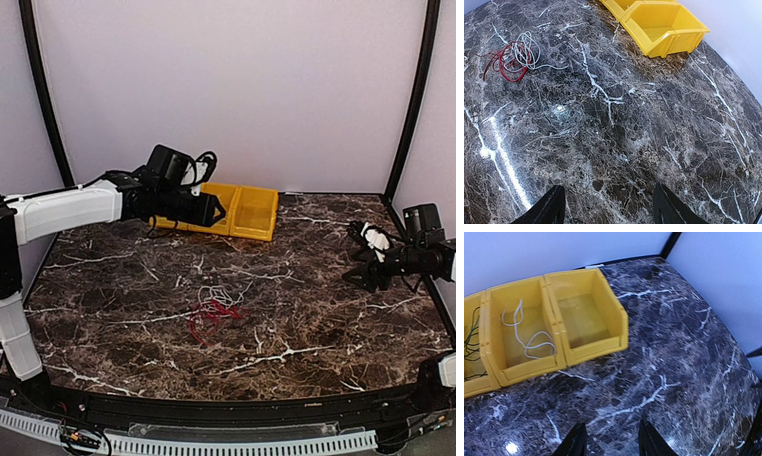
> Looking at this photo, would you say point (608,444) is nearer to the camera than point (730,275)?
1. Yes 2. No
1.
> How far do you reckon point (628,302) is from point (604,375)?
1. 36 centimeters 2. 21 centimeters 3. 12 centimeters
2.
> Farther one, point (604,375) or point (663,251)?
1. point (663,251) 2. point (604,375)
1.
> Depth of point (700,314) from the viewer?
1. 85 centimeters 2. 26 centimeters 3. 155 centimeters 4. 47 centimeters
4.
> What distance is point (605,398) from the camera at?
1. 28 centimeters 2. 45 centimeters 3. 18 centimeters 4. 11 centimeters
1.
